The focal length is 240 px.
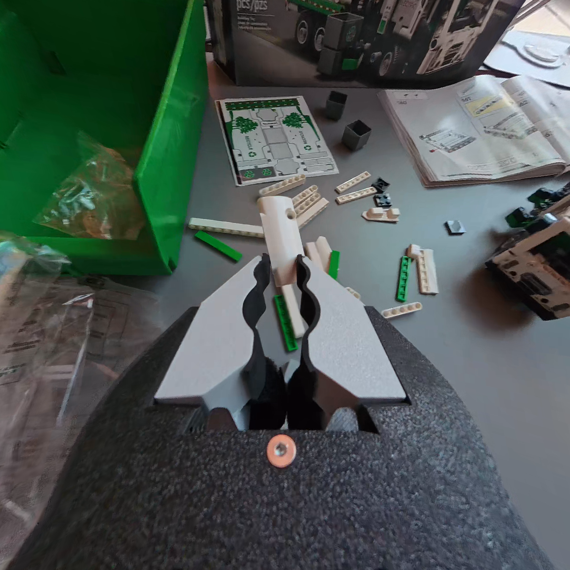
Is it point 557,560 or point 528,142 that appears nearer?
point 557,560

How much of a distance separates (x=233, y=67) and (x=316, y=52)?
0.105 meters

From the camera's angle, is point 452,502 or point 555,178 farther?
point 555,178

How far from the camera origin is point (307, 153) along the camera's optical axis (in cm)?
28.2

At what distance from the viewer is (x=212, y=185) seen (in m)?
0.250

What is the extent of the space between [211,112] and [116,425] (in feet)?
1.131

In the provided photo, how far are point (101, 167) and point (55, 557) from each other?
24.3 cm

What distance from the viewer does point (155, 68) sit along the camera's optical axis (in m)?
0.281

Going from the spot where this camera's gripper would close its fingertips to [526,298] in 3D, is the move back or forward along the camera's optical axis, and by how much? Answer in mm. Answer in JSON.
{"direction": "forward", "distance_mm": 65}

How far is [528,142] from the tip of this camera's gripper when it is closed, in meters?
0.375

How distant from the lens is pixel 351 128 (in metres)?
0.287

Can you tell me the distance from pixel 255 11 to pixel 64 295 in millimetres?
339

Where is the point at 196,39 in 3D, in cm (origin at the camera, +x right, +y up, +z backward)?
(-7.9, 21.8, -21.2)

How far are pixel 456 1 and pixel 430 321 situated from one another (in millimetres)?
373

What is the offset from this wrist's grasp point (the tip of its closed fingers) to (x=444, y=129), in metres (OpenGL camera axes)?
(0.213, 0.193, -0.167)

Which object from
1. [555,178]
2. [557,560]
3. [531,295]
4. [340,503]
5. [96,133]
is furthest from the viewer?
[555,178]

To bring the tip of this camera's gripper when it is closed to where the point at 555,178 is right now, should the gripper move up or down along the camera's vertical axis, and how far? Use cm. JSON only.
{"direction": "up", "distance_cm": 12.4}

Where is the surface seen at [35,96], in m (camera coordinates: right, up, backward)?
(-0.272, 0.205, -0.260)

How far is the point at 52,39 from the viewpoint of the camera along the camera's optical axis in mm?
256

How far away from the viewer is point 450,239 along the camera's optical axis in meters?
0.253

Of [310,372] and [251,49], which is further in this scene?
[251,49]

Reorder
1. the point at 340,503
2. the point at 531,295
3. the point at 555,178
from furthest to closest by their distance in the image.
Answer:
the point at 555,178
the point at 531,295
the point at 340,503

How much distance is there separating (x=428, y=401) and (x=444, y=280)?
20.9 centimetres

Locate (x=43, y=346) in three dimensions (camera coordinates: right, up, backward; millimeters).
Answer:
(-145, -37, -144)

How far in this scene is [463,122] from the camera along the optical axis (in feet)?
1.073

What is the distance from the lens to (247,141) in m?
0.281

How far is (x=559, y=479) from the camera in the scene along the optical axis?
0.175 metres
